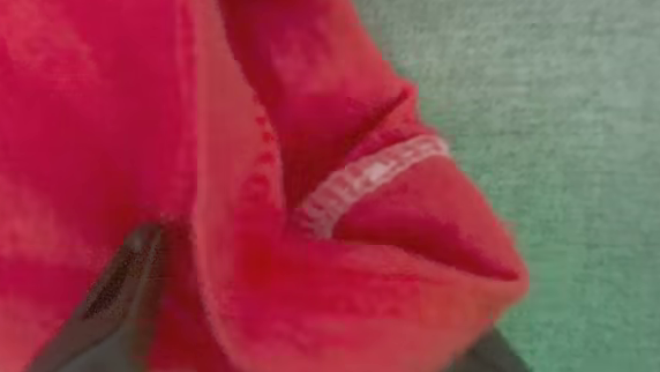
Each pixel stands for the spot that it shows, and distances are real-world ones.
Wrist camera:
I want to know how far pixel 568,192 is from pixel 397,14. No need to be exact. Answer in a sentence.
Pixel 568,192 and pixel 397,14 sit about 0.04 m from each other.
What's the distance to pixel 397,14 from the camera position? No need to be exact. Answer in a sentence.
The range from the camera to pixel 397,14 is 0.10 m.
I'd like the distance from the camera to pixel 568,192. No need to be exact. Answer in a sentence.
The distance from the camera to pixel 568,192 is 0.10 m.
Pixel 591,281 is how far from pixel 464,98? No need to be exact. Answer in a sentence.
The straight-line distance between pixel 464,98 and pixel 591,281 is 0.04 m.
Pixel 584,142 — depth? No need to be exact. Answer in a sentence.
The estimated depth of pixel 584,142 from the camera is 0.10 m.
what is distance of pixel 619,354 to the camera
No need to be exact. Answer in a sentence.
The camera is separated from pixel 619,354 by 0.11 m.
